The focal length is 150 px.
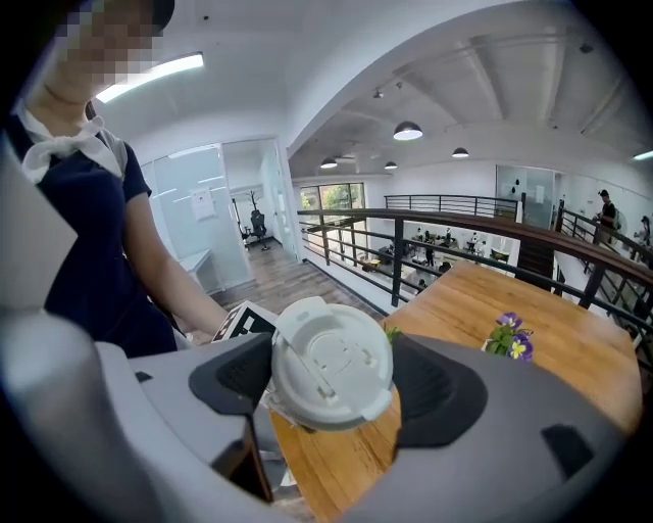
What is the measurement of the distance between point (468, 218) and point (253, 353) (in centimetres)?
100.8

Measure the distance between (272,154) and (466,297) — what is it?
10.346 feet

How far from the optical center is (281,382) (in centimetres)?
7.0

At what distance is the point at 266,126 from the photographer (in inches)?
76.46

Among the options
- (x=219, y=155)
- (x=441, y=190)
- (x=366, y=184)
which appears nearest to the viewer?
(x=219, y=155)

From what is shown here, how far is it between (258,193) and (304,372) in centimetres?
483.4

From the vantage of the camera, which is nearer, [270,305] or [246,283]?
[270,305]

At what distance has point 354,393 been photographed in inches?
2.58

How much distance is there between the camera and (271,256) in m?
3.314

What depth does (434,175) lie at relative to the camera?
158.63 inches

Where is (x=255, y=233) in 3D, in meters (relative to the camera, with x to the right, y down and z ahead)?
(-2.199, -0.773, 4.232)

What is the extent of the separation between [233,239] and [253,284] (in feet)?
2.563

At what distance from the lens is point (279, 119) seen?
6.496 ft

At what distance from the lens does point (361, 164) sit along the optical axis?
474.8 centimetres

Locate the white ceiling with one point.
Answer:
(337,60)

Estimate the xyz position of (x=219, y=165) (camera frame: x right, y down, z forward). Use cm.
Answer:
(-166.3, -140.8, 181.4)

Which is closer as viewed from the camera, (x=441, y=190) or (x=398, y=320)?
(x=398, y=320)

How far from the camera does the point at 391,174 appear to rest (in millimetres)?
5169

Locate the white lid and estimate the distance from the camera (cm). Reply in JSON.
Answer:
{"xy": [332, 362], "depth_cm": 7.6}
